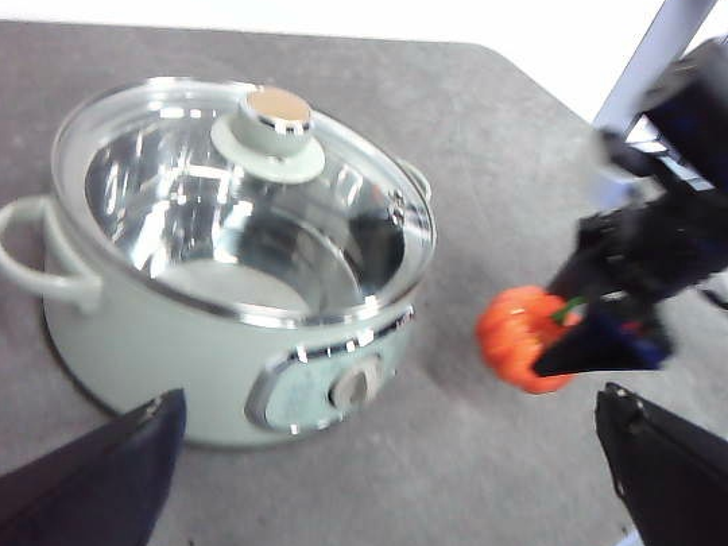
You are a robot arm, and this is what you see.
Input: I'd like the distance from the camera to the spot at pixel (273, 104). In cm, please.
Output: 36.9 cm
Input: Which lies at the greater depth: the spot at pixel (386, 333) or the spot at pixel (237, 255)?
Output: the spot at pixel (237, 255)
Input: Is the spot at pixel (185, 69) nearer to the point the photo was taken from than the spot at pixel (184, 519)?
Output: no
Input: Compute the depth of the spot at pixel (374, 309) in camera coordinates. In cm, please.
Output: 36.0 cm
Input: Tell me how far into the scene the spot at pixel (593, 8) sits, measured from the camera. In cm, please.
Output: 138.9 cm
Input: Say how far the spot at pixel (386, 333) is from the spot at pixel (593, 8). In cm, please.
Output: 130.7 cm
Input: Based on this photo, what's the distance between the spot at pixel (374, 309) and the spot at pixel (185, 69) in cm?
Output: 53.0 cm
